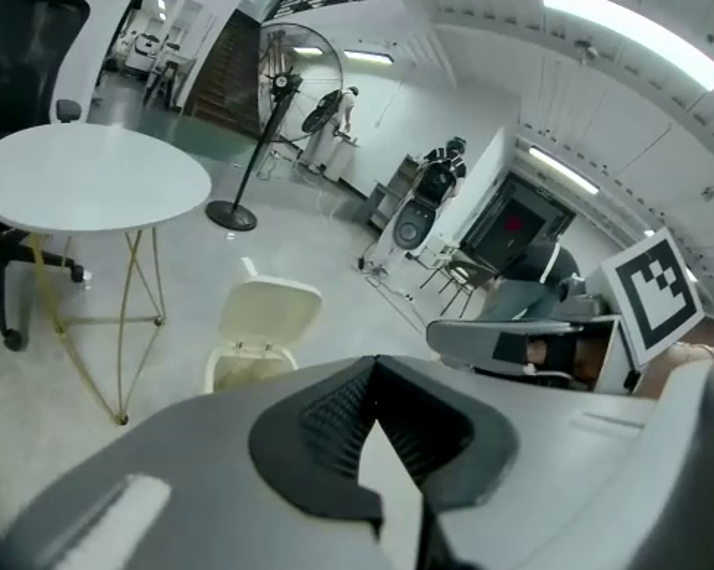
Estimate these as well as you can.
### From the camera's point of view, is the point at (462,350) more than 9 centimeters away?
Yep.

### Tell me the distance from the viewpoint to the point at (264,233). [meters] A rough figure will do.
About 1.68 meters.

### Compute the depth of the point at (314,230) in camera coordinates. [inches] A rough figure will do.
About 89 inches.

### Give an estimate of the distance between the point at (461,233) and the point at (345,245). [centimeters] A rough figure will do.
About 348 centimeters.

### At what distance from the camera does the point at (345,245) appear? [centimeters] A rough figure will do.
About 240 centimeters.

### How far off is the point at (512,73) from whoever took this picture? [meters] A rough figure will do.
About 1.56 meters.

